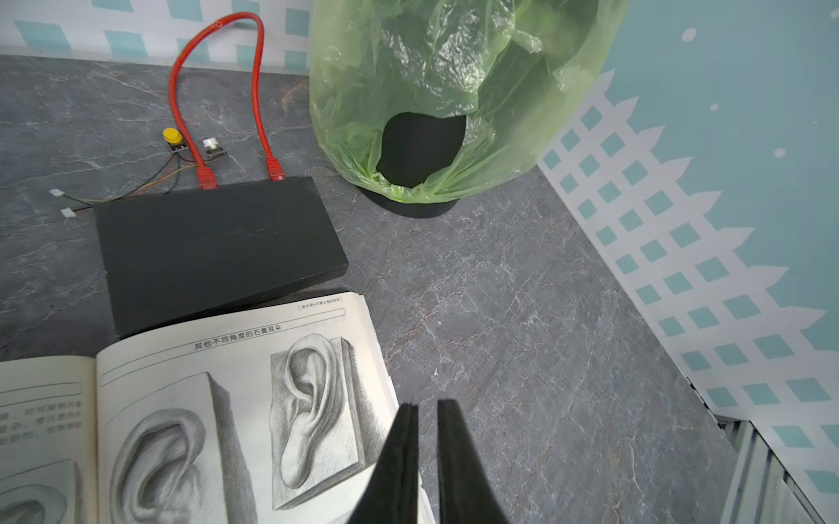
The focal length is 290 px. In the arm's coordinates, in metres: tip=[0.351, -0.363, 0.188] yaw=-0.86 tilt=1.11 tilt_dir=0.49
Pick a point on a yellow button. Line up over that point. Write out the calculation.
Yellow button: pixel (171, 136)
Spot straight below the gripper: (336, 446)
Gap right in the image ≈ -0.188 m
Gap up in the image ≈ 0.224 m
Image right, in the arm's axes = (cos(yaw), sin(yaw)) = (cos(-0.86), sin(-0.86)) = (0.652, -0.758)
Image up, in the arm's axes = (-sin(yaw), cos(yaw)) = (0.758, 0.652)
Move = gap right × image right + gap up × image up = -0.188 × (0.652, -0.758) + 0.224 × (0.758, 0.652) = (0.047, 0.289) m
New position = tip + move = (0.351, -0.363) + (0.047, 0.289) = (0.398, -0.074) m
Distance to move = √(0.047² + 0.289²) = 0.293 m
Already lined up (within 0.02 m)? 0.293 ≥ 0.02, so no
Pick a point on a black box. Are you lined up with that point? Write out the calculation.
Black box: pixel (217, 245)
Spot straight below the gripper: (336, 446)
Gap right in the image ≈ -0.118 m
Gap up in the image ≈ 0.127 m
Image right, in the arm's axes = (cos(yaw), sin(yaw)) = (cos(-0.86), sin(-0.86)) = (0.652, -0.758)
Image up, in the arm's axes = (-sin(yaw), cos(yaw)) = (0.758, 0.652)
Move = gap right × image right + gap up × image up = -0.118 × (0.652, -0.758) + 0.127 × (0.758, 0.652) = (0.019, 0.172) m
New position = tip + move = (0.351, -0.363) + (0.019, 0.172) = (0.370, -0.191) m
Distance to move = √(0.019² + 0.172²) = 0.173 m
Lined up (within 0.02 m)? 0.173 ≥ 0.02, so no
